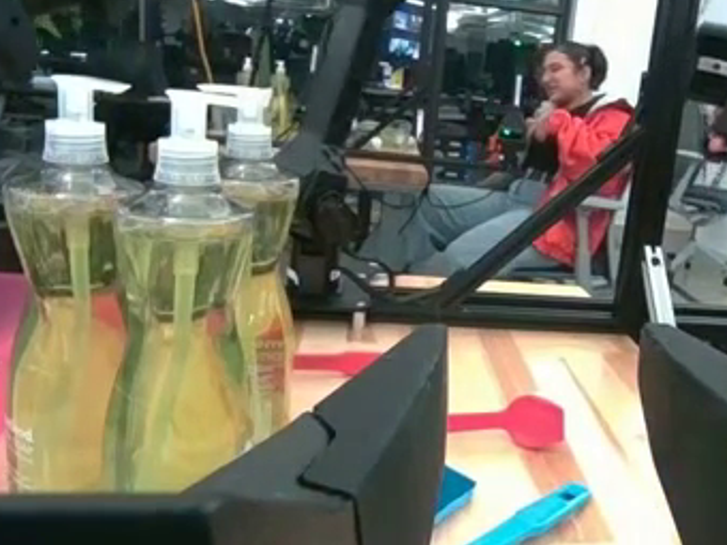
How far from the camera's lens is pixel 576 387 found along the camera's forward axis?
0.620m

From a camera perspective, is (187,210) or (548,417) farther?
(548,417)

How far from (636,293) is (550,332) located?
0.345 feet

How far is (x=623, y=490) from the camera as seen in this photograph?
463 millimetres

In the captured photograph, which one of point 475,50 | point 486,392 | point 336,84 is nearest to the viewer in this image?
point 486,392

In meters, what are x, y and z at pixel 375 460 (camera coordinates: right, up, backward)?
(0.001, -0.017, -0.066)

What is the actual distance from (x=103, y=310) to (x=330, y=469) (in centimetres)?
31.7

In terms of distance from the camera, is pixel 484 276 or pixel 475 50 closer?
pixel 484 276

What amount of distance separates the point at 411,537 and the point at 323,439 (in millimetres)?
19

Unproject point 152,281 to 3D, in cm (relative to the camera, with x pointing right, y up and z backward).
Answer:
(-9.3, -0.3, -33.7)

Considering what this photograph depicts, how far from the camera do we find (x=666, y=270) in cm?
72.0

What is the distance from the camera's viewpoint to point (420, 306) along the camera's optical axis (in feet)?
2.494

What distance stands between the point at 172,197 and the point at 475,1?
440.8 centimetres

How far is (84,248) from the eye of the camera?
0.349 metres

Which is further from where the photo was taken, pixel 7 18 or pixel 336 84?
pixel 336 84

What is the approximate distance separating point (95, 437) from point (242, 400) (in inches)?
2.87

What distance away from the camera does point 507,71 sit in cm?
435.7

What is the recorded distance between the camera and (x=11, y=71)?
48.6 centimetres

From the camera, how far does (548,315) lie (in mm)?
759

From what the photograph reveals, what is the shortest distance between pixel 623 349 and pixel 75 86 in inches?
22.74

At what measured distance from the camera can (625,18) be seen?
13.211ft

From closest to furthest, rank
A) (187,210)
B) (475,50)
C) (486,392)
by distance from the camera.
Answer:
(187,210) → (486,392) → (475,50)

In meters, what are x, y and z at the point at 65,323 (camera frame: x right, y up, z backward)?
(-0.140, -0.024, -0.363)
